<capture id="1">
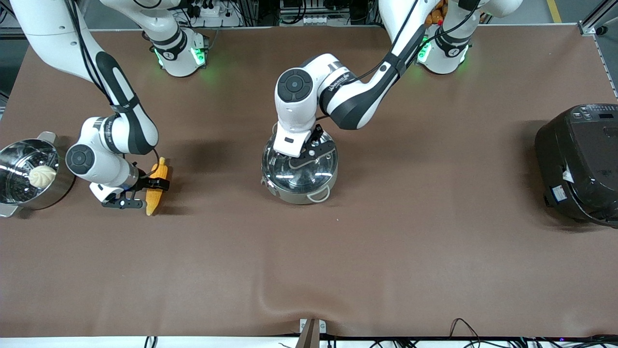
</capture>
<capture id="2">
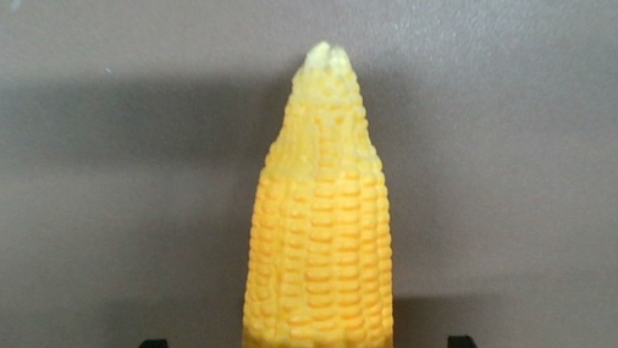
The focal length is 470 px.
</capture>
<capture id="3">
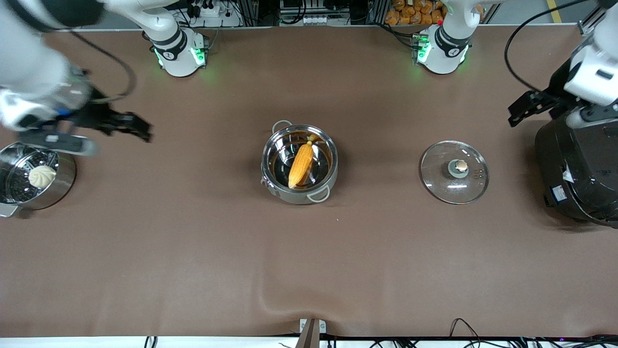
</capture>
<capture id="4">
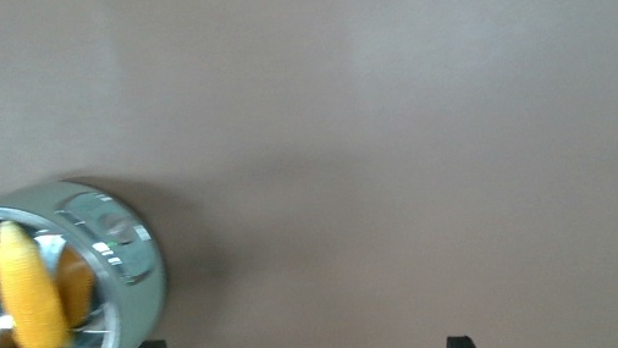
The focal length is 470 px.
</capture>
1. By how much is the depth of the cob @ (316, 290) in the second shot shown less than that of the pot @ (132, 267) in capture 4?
38.8 cm
